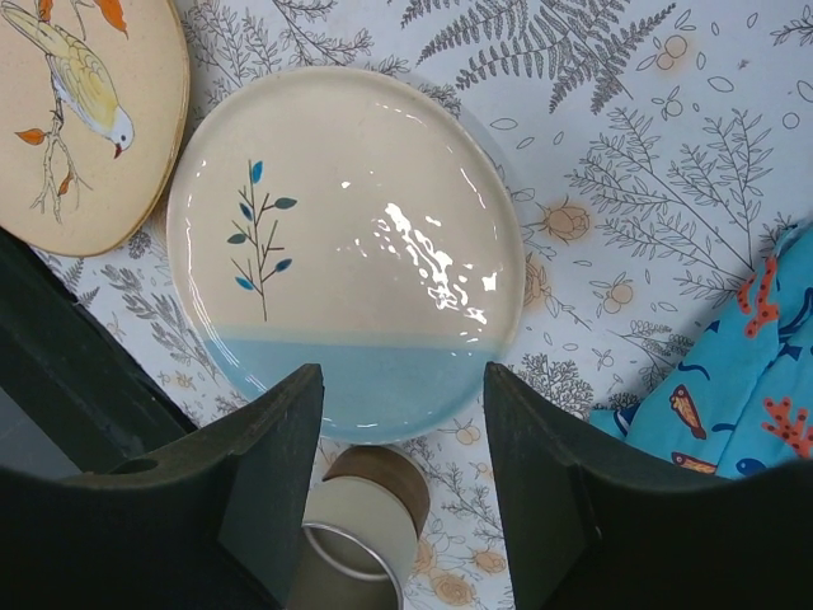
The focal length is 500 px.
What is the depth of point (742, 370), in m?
0.206
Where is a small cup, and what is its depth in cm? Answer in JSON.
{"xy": [369, 507], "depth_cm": 25.8}
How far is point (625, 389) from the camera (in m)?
0.259
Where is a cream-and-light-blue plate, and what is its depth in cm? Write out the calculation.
Position in the image: (343, 228)
Edges: (248, 86), (446, 420)
Size in pixels = √((446 - 248)² + (420 - 86)²) = 388 px
True size ≈ 20.7 cm
Distance from the camera = focal length · true size / size in pixels = 500 · 20.7 / 388 = 26.7 cm
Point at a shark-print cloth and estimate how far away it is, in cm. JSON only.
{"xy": [729, 413], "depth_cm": 20.7}
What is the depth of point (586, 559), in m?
0.064
